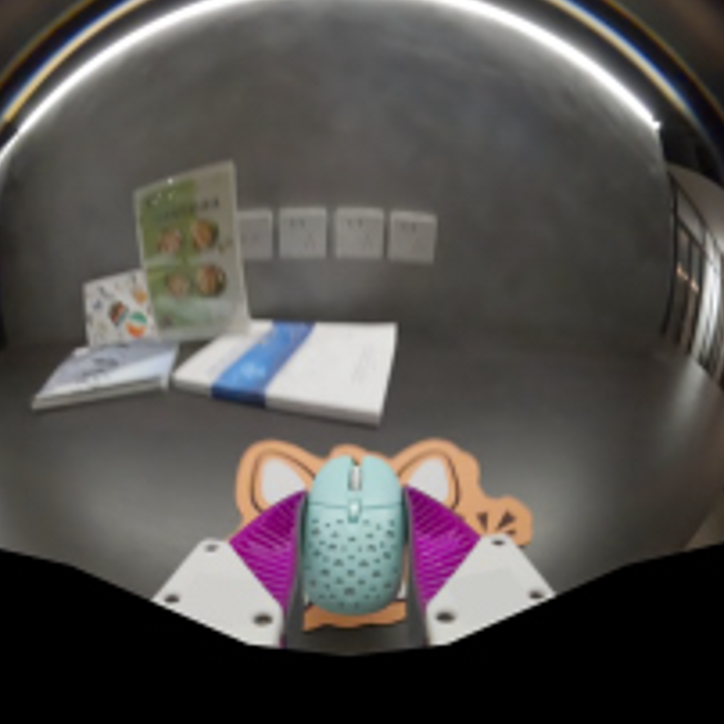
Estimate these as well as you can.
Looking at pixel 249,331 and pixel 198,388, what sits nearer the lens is pixel 198,388.
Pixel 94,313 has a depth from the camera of 0.502 m.
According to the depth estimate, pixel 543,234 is 0.563 m from the camera.
